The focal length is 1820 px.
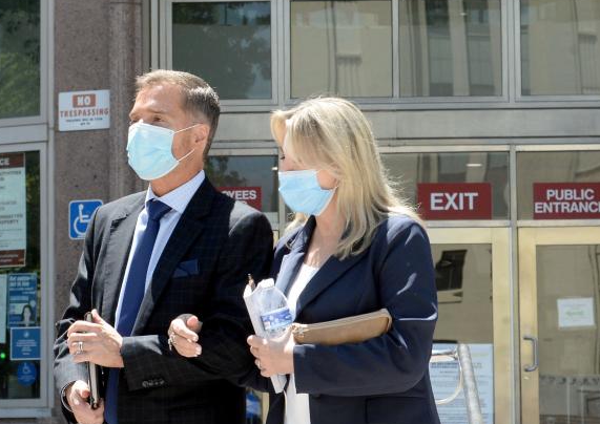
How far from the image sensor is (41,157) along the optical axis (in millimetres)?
14652

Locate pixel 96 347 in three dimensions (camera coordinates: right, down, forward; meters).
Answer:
(-0.55, 0.36, 4.91)

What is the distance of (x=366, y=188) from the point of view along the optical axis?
4.76 metres

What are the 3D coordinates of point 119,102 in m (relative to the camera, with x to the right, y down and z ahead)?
(-1.41, -0.86, 14.27)

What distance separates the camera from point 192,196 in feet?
17.2

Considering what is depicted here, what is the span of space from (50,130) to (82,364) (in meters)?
9.65

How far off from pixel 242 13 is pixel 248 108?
800 millimetres

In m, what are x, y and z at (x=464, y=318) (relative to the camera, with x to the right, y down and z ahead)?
(1.34, 0.87, 14.73)

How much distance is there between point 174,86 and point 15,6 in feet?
32.7

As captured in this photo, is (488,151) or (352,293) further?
(488,151)

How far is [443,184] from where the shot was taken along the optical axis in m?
14.9

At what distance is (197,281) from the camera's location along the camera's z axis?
5.07m

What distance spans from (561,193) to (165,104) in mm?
9899

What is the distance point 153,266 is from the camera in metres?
5.15

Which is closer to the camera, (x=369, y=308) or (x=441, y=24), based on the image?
(x=369, y=308)

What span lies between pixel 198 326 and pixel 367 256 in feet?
1.62

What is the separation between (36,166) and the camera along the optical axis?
1472 cm

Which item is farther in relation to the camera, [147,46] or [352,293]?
[147,46]

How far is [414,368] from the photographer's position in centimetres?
456

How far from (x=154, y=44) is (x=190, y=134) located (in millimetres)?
9818

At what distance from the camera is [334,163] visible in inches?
187
